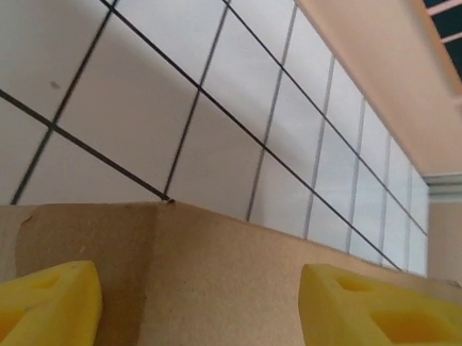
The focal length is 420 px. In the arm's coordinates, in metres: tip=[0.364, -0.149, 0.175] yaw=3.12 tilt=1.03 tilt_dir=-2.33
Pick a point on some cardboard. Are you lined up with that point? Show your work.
Cardboard: pixel (199, 282)
Where the gripper would land if lowered straight down: (190, 282)
Gap right in the picture ≈ 0.003 m
Gap up in the picture ≈ 0.000 m
Picture right, in the arm's axes = (cos(yaw), sin(yaw)) = (cos(3.12), sin(3.12)) = (-1.000, 0.022)
Picture up, in the arm's axes = (-sin(yaw), cos(yaw)) = (-0.022, -1.000)
Move = gap right × picture right + gap up × picture up = 0.003 × (-1.000, 0.022) + 0.000 × (-0.022, -1.000) = (-0.003, 0.000) m
New position = tip + move = (0.364, -0.149) + (-0.003, 0.000) = (0.361, -0.149) m
Length of the move = √((-0.003)² + 0.000²) = 0.003 m
Lined up (within 0.02 m)? 0.003 < 0.02, so yes
